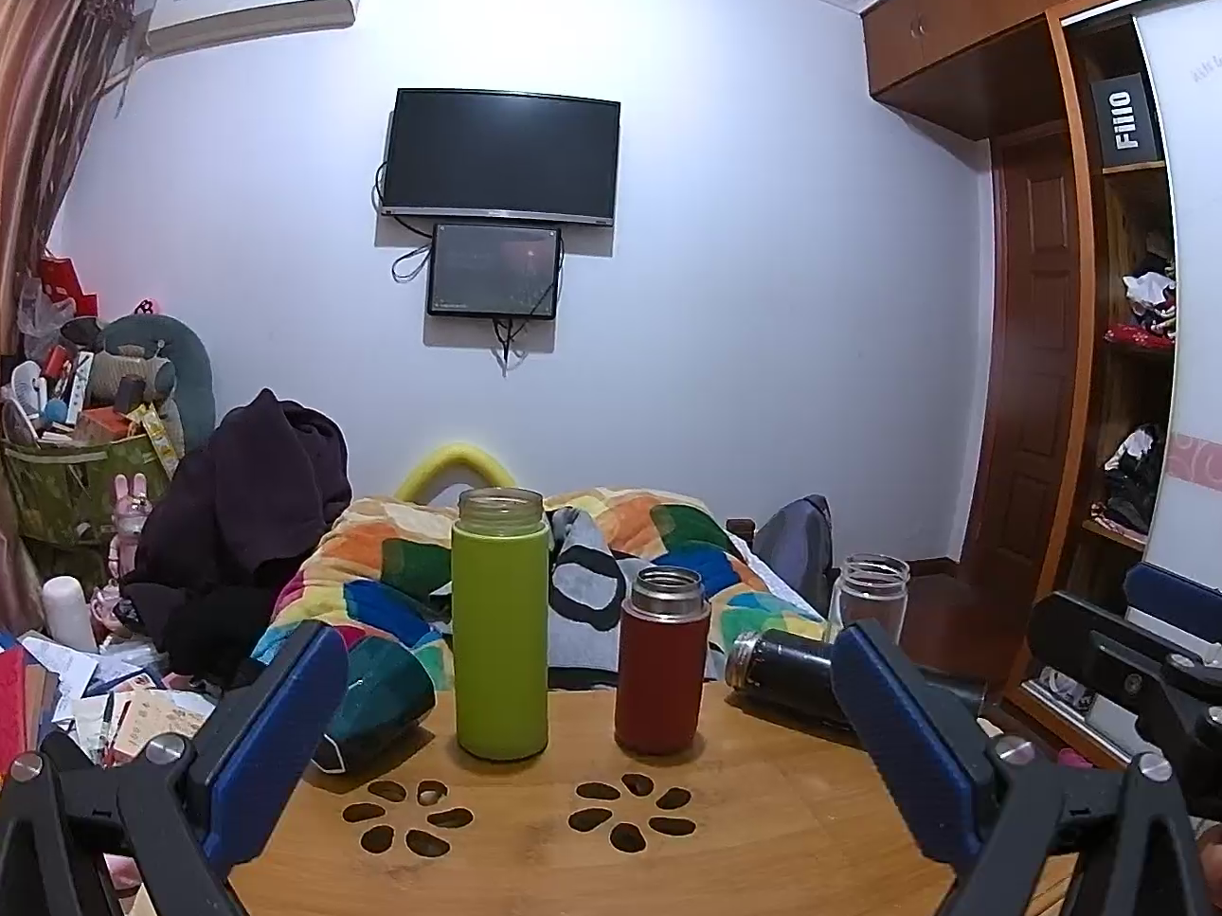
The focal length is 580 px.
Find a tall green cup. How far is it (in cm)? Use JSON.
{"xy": [498, 555], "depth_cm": 34.4}
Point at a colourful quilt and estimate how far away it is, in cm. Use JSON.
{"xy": [372, 576], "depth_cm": 84.6}
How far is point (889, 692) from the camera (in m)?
0.087
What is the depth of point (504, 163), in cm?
167.4
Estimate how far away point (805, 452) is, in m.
2.133
